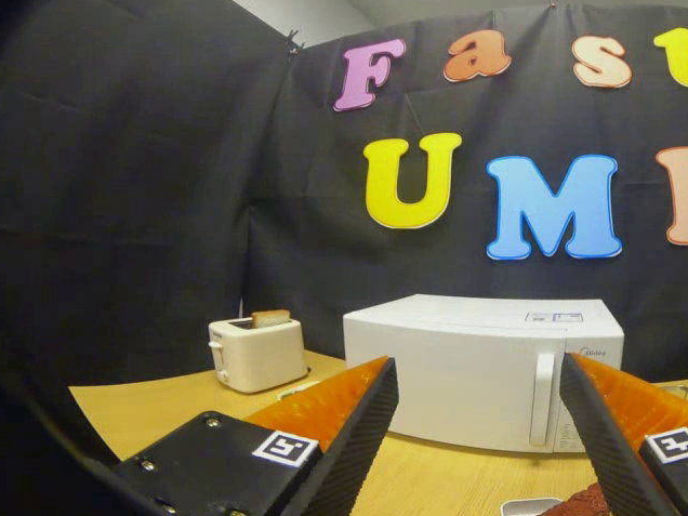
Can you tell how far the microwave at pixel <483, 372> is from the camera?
40.7 centimetres.
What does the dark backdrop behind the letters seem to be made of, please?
Black fabric
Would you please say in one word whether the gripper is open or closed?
Open
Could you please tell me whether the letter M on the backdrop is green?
No, the letter M is blue.
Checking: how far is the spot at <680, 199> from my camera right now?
54.4 centimetres.
